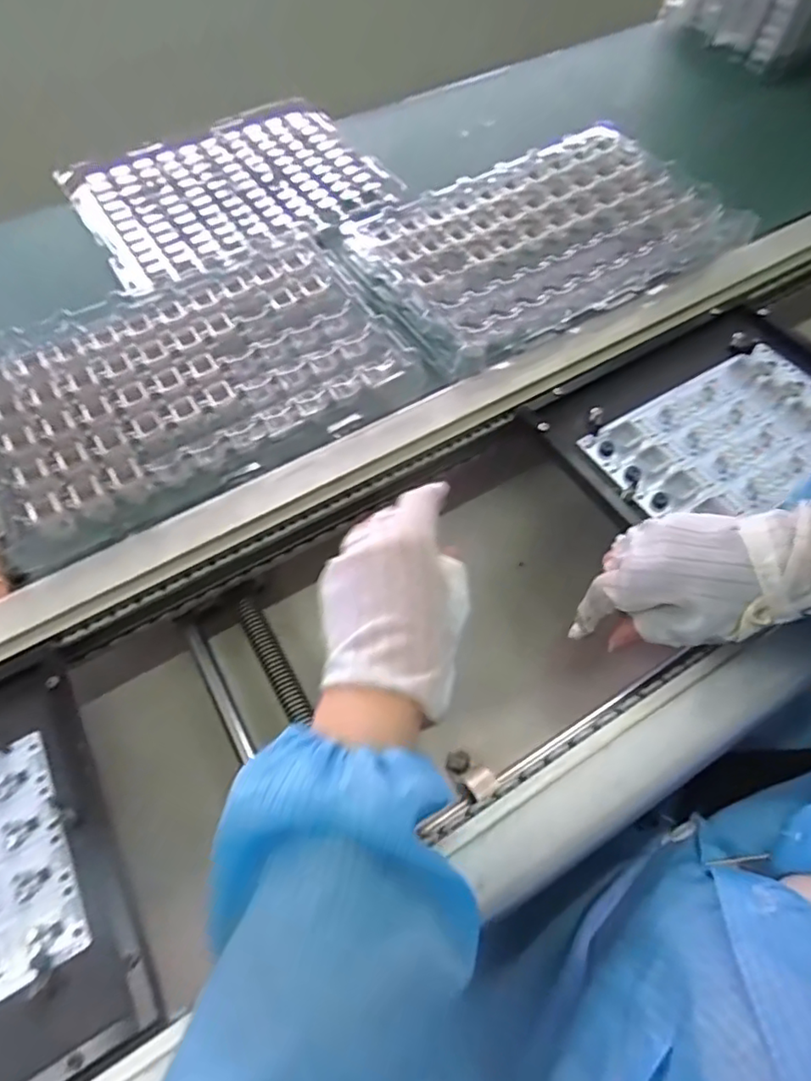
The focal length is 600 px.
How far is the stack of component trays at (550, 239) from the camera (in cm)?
57.6
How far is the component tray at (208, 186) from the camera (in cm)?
63.7
